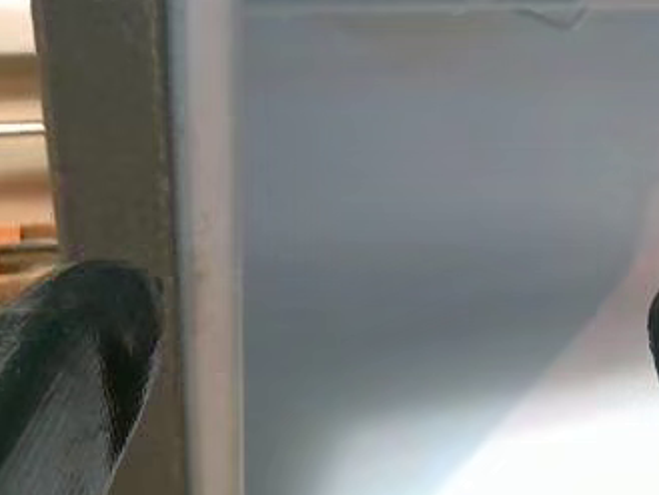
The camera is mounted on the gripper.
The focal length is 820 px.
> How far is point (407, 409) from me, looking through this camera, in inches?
About 14.2 in
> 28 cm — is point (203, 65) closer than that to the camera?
Yes
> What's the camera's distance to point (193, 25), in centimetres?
About 13.9 cm
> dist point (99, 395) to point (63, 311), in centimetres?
About 1.0 cm
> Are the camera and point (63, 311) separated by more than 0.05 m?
Yes
